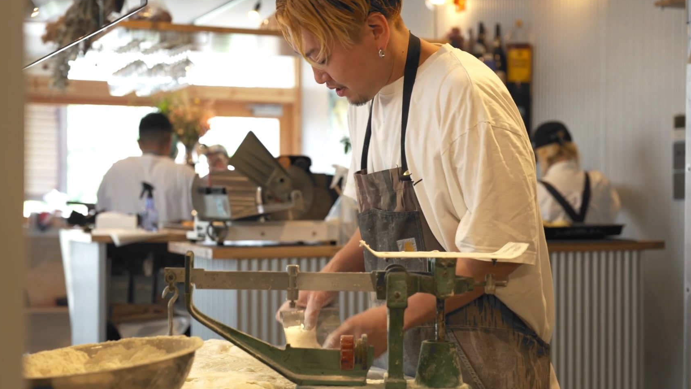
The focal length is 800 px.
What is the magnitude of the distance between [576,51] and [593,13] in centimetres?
31

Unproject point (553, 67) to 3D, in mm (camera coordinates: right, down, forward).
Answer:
(1493, -908, 5772)

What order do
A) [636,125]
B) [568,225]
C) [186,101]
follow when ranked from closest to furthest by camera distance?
[568,225] < [636,125] < [186,101]

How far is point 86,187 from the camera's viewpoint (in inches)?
391

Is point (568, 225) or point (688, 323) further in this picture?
point (568, 225)

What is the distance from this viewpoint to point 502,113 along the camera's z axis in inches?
59.7

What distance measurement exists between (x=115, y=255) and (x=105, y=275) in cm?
17

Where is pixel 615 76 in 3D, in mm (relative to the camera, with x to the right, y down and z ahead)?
(1709, -748, 5095)

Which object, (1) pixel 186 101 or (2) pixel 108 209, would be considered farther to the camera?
(1) pixel 186 101

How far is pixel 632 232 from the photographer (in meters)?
4.90

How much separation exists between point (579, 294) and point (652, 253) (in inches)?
41.0

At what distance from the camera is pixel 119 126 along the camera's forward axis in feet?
32.8

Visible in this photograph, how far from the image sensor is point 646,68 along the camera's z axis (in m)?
4.81

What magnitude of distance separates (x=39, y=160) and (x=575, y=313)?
294 inches

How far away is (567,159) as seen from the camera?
4.84 m

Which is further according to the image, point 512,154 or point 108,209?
point 108,209

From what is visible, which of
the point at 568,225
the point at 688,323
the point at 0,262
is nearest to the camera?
the point at 0,262

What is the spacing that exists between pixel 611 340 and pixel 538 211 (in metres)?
2.60

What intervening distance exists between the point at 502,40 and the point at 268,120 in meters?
4.89

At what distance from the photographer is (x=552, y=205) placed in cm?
476

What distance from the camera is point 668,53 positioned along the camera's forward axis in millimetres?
4646

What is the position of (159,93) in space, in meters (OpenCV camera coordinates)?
(-2.06, -1.11, 8.92)

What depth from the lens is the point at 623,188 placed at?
498 centimetres
